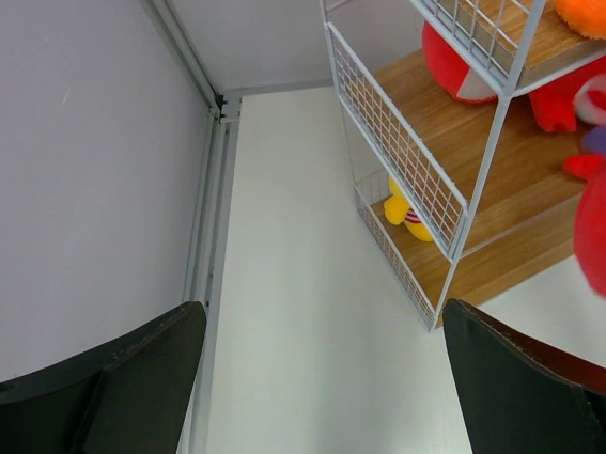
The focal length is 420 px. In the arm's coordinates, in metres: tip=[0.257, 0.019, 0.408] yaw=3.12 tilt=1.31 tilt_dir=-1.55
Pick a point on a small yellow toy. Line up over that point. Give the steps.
Small yellow toy: at (398, 210)
Where the gripper would land: (375, 408)
Offset right in the image ~ 0.040 m
Offset up in the image ~ 0.214 m
Image right, in the arm's axes = (cos(yaw), sin(yaw)) = (cos(3.12), sin(3.12)) = (-1.000, 0.022)
Image up, in the arm's axes = (-sin(yaw), cos(yaw)) = (-0.022, -1.000)
Move = offset right * image right + offset up * image up = 0.040 * (-1.000, 0.022) + 0.214 * (-0.022, -1.000) = (-0.045, -0.213) m
New position = tip + move = (0.257, 0.019) + (-0.045, -0.213) = (0.212, -0.194) m
Length of the move = sqrt((-0.045)**2 + (-0.213)**2) = 0.218 m
Lined up to begin with (within 0.02 m)? 0.218 >= 0.02, so no
